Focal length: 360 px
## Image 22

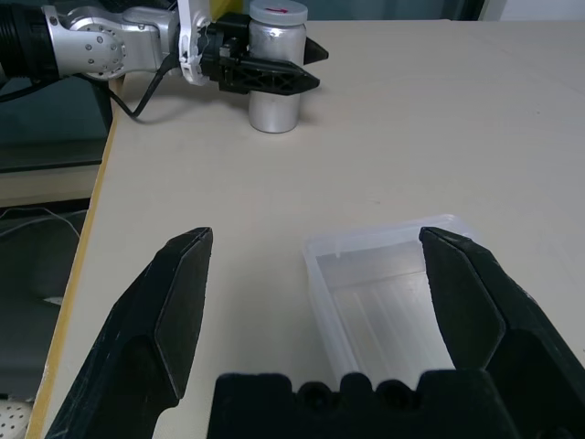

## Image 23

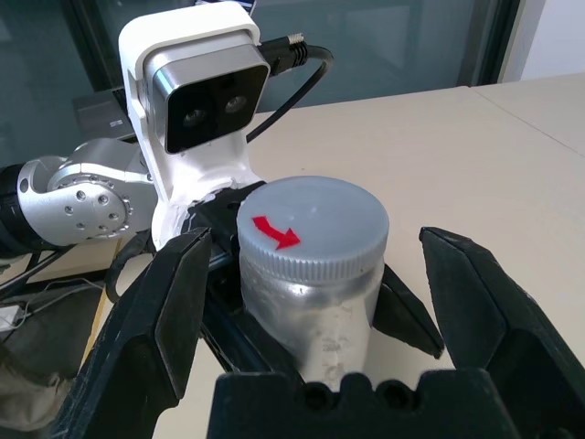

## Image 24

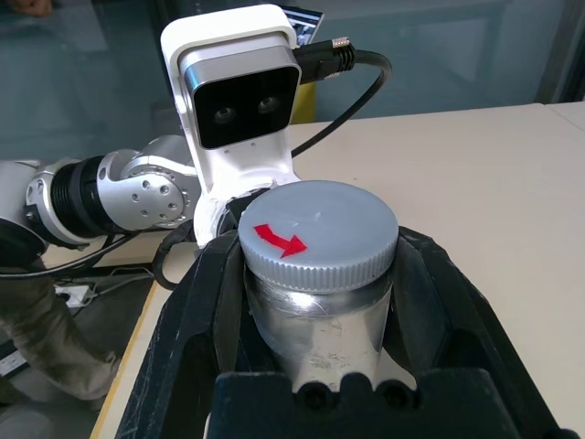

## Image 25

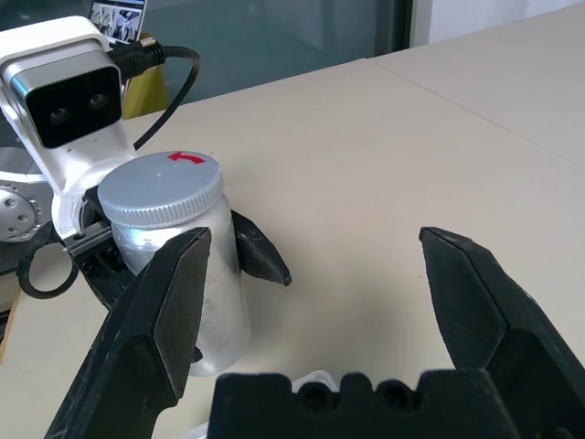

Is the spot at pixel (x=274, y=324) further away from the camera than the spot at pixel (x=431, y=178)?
nope
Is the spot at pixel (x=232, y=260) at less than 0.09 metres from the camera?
nope
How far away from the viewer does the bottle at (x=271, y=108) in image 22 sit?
0.341 metres
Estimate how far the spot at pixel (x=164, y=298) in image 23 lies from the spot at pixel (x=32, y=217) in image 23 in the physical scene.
0.179 metres
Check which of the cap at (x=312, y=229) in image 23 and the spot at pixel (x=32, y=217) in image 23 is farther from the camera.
the spot at pixel (x=32, y=217) in image 23
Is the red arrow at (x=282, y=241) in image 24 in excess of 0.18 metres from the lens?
nope
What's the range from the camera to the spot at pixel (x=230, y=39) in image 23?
0.139 metres
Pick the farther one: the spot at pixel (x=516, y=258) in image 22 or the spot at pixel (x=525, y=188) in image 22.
the spot at pixel (x=525, y=188) in image 22
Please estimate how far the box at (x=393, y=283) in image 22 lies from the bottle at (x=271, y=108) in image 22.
0.203 metres
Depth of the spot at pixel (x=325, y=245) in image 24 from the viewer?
0.107 metres
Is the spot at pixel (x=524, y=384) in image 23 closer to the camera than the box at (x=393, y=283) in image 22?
yep
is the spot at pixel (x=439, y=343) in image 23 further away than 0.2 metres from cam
nope
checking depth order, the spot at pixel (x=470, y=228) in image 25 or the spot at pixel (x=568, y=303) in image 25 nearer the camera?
the spot at pixel (x=568, y=303) in image 25
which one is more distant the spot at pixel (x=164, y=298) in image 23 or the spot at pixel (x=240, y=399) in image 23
the spot at pixel (x=164, y=298) in image 23
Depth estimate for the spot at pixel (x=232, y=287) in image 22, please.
0.226 metres
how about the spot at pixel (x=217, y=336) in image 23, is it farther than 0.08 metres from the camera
yep
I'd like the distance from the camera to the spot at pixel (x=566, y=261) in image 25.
0.295 metres
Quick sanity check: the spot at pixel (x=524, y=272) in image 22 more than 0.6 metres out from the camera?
nope
